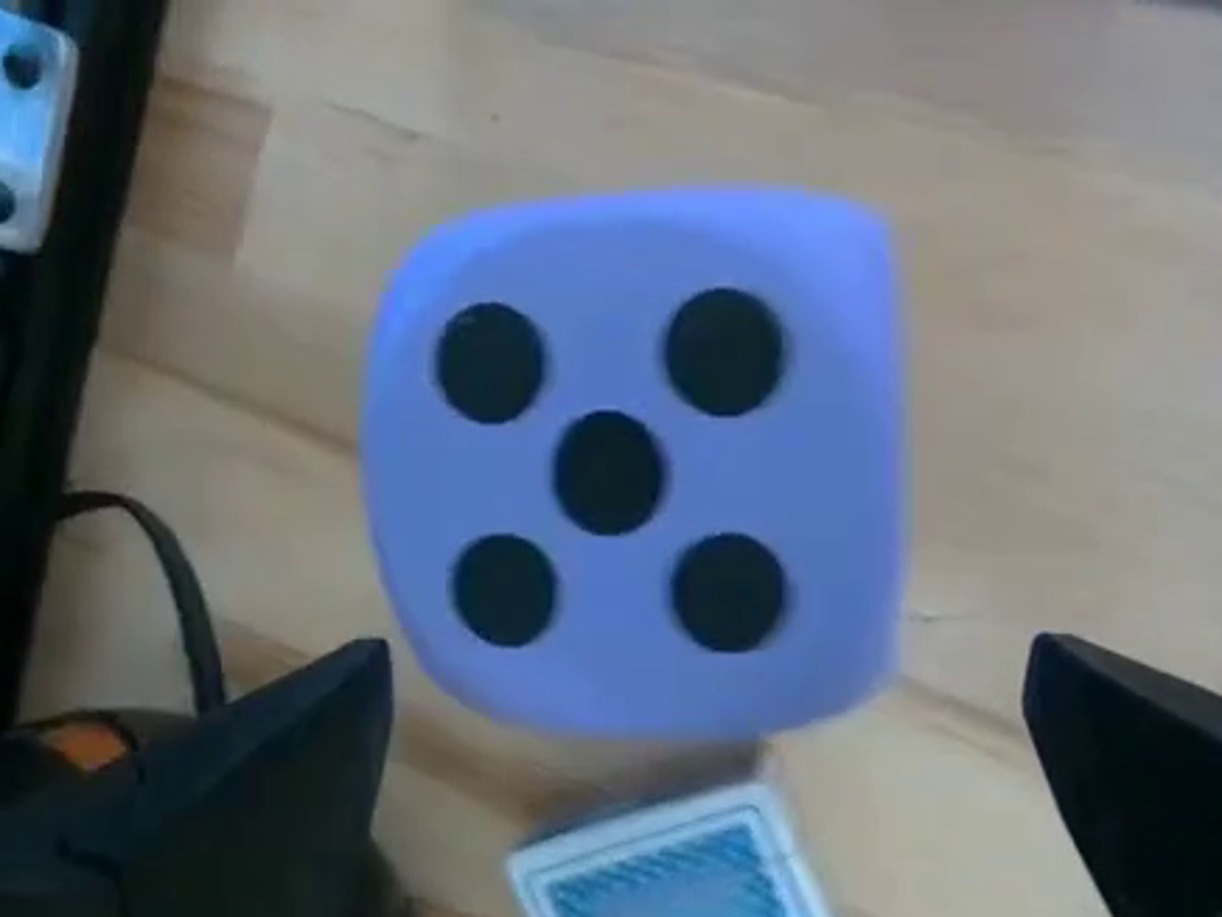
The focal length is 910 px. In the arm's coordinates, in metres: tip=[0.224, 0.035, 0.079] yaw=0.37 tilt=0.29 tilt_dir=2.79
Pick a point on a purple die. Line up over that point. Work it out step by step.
Purple die: pixel (632, 464)
Going straight down, the gripper lands at: (734, 630)
Error right in the image ≈ -0.014 m
Error up in the image ≈ 0.023 m
Image right, in the arm's axes = (cos(yaw), sin(yaw)) = (cos(0.37), sin(0.37)) = (0.932, 0.362)
Image up, in the arm's axes = (-sin(yaw), cos(yaw)) = (-0.362, 0.932)
Move = error right × image right + error up × image up = -0.014 × (0.932, 0.362) + 0.023 × (-0.362, 0.932) = (-0.021, 0.016) m
Goal = tip + move = (0.224, 0.035) + (-0.021, 0.016) = (0.203, 0.051) m
Distance to move = √((-0.021)² + 0.016²) = 0.026 m
Already lined up (within 0.02 m)? 0.026 ≥ 0.02, so no
